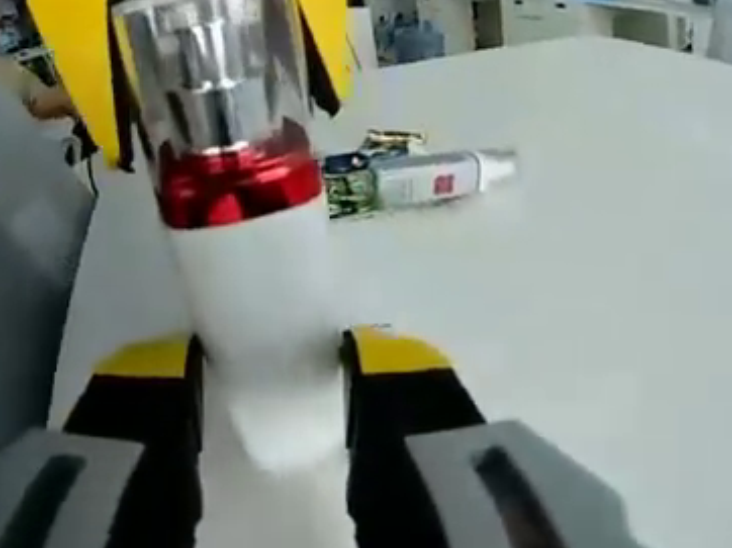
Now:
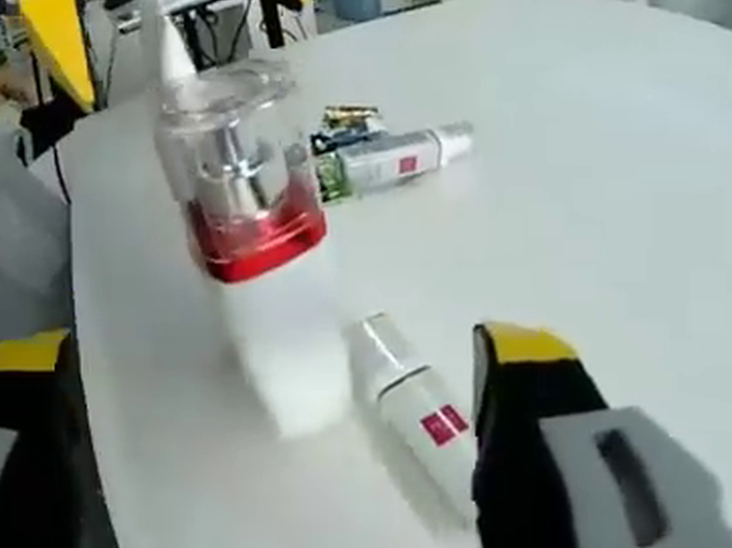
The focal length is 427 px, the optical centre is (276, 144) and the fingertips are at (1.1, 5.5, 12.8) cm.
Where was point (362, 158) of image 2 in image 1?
[396, 172]
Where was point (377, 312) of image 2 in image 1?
[383, 322]
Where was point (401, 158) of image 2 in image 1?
[437, 176]
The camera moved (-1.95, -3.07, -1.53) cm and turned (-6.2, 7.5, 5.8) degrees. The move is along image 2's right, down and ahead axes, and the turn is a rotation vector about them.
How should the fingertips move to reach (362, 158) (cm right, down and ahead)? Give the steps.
Match in image 1: (396, 172)
Lens distortion: small
Corrected for the turn = (396, 172) rotated by (6.2, -7.5, -5.8) degrees = (337, 116)
Parallax in y = 116 - 158 = -42 px
Pixels from centre = 116 - 144 = -28 px
Depth = (focal length * move down - pixels from centre * move ahead) / parallax = (427 * (-3.07) - (-28) * (-1.53)) / (-42) = (-1310.89 - 42.84) / (-42) = -1353.73 / (-42) = 32.2 cm
Right of the camera = (x - centre x) * depth / focal length = (362 - 276) * 32.2 / 427 = 6.5 cm
Down from the camera = (y - centre y) * depth / focal length = (158 - 144) * 32.2 / 427 = 1.1 cm
Offset = (right, down, depth) - fingertips = (6.5, 1.1, 32.2) - (1.1, 5.5, 12.8) = (5.4, -4.4, 19.4) cm
Between the fingers? no
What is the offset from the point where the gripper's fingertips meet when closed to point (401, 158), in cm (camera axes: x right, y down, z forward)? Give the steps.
Match in image 1: (437, 176)
Lens distortion: small
Corrected for the turn = (437, 176) rotated by (6.2, -7.5, -5.8) degrees = (376, 116)
Parallax in y = 116 - 158 = -42 px
Pixels from centre = 116 - 144 = -28 px
Depth = (focal length * move down - pixels from centre * move ahead) / parallax = (427 * (-3.07) - (-28) * (-1.53)) / (-42) = (-1310.89 - 42.84) / (-42) = -1353.73 / (-42) = 32.2 cm
Right of the camera ≈ 9.7 cm
Down from the camera ≈ 1.1 cm
Offset = (right, down, depth) - fingertips = (9.7, 1.1, 32.2) - (1.1, 5.5, 12.8) = (8.6, -4.4, 19.4) cm
Between the fingers? no
